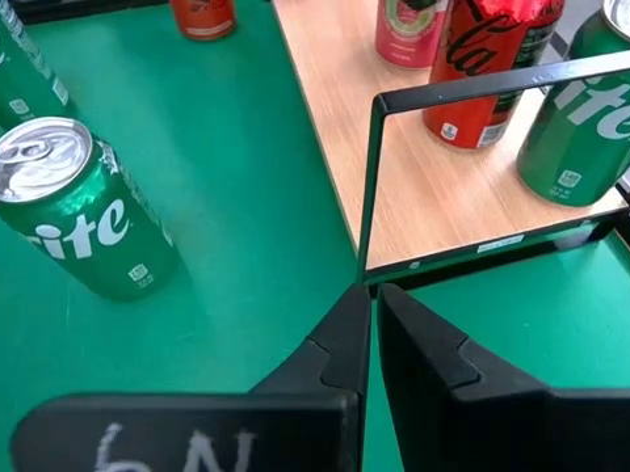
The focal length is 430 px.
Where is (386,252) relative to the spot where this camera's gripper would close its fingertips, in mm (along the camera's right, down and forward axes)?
(29, -7, 165)

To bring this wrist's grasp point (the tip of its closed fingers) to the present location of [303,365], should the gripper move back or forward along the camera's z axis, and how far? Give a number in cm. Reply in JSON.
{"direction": "back", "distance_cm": 4.3}

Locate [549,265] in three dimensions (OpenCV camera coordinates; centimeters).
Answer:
(17.6, 2.2, 31.1)

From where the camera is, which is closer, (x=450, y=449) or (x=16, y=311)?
(x=450, y=449)

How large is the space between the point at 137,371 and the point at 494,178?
0.911 ft

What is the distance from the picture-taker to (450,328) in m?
0.078

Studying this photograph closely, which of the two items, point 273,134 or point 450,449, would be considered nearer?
point 450,449

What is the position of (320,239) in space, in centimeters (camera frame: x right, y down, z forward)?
(0.5, 0.2, 33.3)

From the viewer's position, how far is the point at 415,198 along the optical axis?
0.968ft

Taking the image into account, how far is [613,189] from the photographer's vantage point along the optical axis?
0.284 m

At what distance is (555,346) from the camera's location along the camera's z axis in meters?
0.280

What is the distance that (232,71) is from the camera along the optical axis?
43.9 centimetres

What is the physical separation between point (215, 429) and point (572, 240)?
352 millimetres

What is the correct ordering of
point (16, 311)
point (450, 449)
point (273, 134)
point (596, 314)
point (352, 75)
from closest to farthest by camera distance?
point (450, 449) → point (596, 314) → point (16, 311) → point (352, 75) → point (273, 134)

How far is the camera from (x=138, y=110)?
41.5cm

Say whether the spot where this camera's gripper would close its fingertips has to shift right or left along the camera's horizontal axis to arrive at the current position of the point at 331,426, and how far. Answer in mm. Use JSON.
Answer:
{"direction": "left", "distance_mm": 16}

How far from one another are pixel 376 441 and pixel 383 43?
30.2cm

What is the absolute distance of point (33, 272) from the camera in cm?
32.8

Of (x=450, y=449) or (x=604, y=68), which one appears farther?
(x=604, y=68)

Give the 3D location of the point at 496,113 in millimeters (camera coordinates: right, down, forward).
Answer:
(123, -83, 280)

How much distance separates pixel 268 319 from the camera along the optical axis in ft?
0.987

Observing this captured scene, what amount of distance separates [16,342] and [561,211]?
38.1 centimetres

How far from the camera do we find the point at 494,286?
30.5cm

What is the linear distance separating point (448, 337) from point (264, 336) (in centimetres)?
23.3

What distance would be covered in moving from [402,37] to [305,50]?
0.093 meters

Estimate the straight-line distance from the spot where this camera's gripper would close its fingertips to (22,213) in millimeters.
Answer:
192

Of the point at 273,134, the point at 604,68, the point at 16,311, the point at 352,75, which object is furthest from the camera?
the point at 273,134
